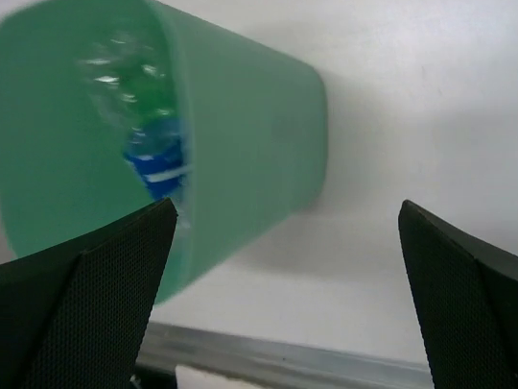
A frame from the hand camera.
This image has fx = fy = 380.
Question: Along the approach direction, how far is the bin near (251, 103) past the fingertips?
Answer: 5.1 inches

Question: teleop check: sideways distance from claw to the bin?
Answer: 1.3 inches left

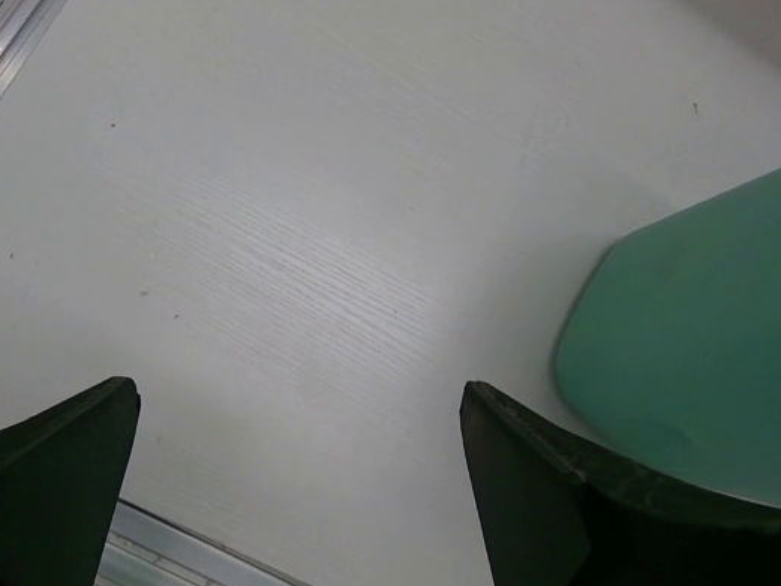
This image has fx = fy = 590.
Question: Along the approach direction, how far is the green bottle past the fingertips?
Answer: 5.0 inches

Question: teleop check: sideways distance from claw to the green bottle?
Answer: 8.7 inches right

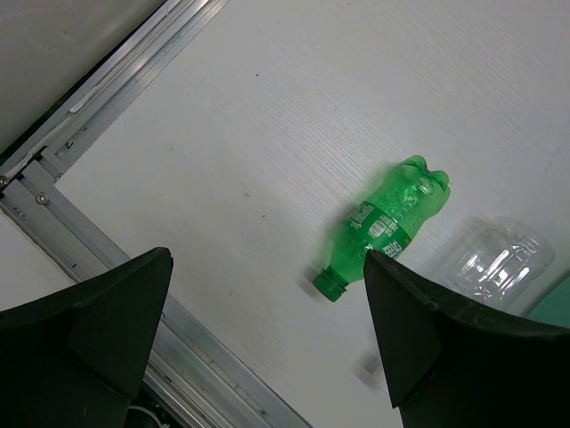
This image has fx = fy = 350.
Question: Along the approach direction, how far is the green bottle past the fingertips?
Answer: 4.5 inches

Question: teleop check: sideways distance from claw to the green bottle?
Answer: 4.0 inches right

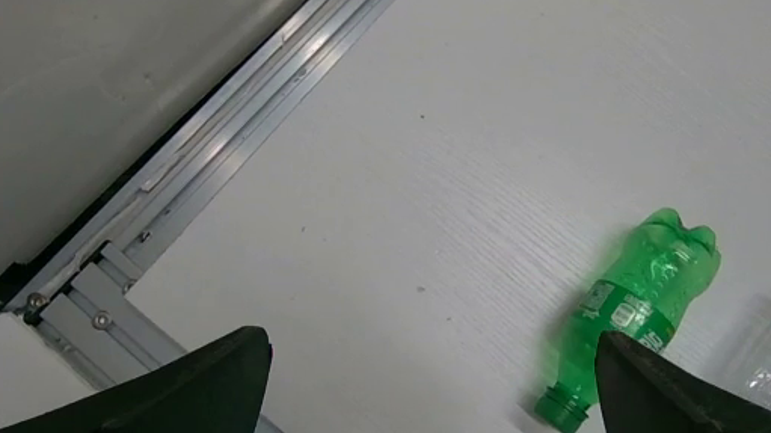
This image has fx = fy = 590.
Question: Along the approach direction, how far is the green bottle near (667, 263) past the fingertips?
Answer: 6.4 inches

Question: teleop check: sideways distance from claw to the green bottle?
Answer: 5.6 inches right

